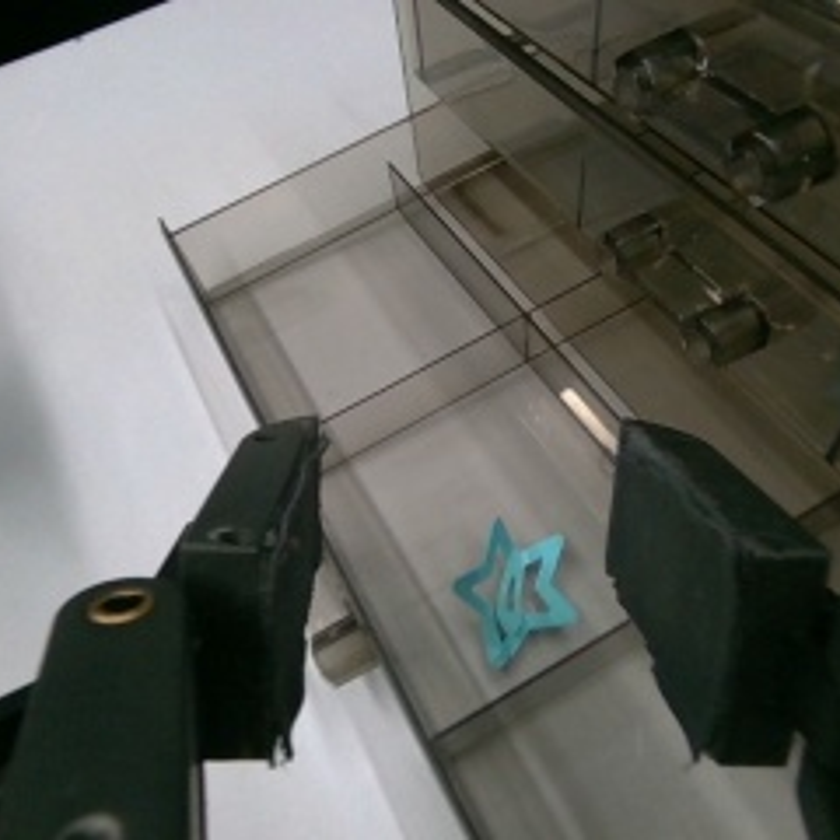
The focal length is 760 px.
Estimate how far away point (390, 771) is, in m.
0.146
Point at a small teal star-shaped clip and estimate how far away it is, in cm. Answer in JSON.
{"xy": [509, 621], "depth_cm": 15.8}
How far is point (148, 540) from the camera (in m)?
0.186
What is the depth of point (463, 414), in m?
0.190
